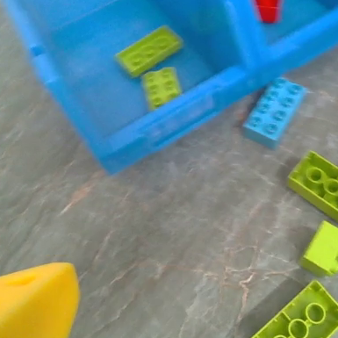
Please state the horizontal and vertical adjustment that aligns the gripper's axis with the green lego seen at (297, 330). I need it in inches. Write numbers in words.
Right by two inches, then down by five inches
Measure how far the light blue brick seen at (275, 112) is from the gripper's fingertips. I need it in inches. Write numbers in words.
Nine inches
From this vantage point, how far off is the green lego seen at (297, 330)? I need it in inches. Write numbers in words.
Nine inches
